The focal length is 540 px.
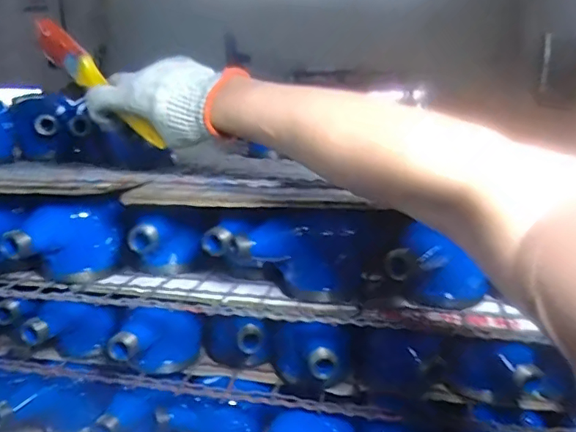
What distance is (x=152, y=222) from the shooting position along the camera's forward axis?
1.672 feet

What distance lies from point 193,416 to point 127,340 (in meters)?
0.11

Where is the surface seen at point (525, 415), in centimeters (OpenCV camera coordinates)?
(21.9, 18.4, 49.3)

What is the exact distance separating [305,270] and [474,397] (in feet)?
0.66

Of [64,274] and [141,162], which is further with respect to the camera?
[141,162]

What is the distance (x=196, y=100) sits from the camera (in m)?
0.45

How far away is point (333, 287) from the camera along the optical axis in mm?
492

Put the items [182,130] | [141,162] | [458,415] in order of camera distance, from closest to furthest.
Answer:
[182,130] < [458,415] < [141,162]

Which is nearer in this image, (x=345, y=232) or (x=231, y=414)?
(x=345, y=232)

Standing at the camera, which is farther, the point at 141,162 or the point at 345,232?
the point at 141,162

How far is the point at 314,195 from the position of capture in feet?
1.52

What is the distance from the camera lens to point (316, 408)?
0.49 meters

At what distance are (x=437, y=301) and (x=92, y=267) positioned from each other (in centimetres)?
33.4

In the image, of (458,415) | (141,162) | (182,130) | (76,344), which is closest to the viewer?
(182,130)

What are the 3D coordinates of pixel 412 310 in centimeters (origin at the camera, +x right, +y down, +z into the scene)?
(10.9, 8.2, 46.9)

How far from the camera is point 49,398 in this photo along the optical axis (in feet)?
1.92

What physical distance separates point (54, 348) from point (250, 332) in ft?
0.78

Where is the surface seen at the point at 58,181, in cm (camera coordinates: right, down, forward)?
(-19.6, -3.0, 45.8)

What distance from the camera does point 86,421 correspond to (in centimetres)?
58.4

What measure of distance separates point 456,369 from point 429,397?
0.05 m

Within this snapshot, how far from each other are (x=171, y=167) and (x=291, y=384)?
0.30 meters

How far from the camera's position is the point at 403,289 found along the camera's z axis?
504 mm

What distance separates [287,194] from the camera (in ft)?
1.53
